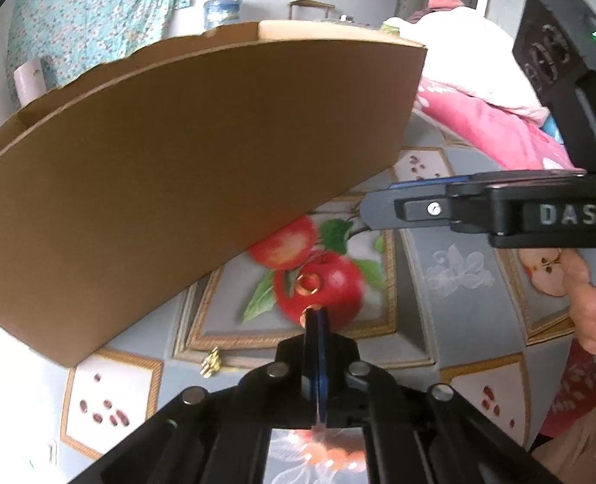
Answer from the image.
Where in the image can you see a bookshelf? I can't answer that: there isn't a bookshelf in the photo.
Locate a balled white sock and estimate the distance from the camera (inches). I don't see any balled white sock in this image.
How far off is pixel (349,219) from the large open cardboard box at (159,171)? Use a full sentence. As the crow flies, the large open cardboard box at (159,171) to pixel (349,219) is 4.9 inches.
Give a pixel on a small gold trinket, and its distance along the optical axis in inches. (211,362), 4.4 inches
